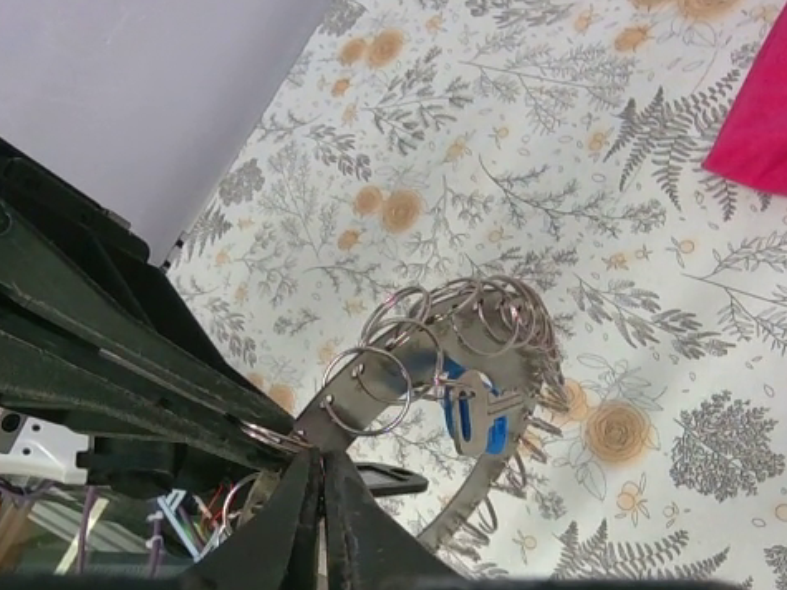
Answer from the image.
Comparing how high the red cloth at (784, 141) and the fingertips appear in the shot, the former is higher.
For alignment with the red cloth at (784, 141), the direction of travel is right.
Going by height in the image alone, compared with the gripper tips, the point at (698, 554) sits lower.
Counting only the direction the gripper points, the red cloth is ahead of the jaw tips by 10 inches.
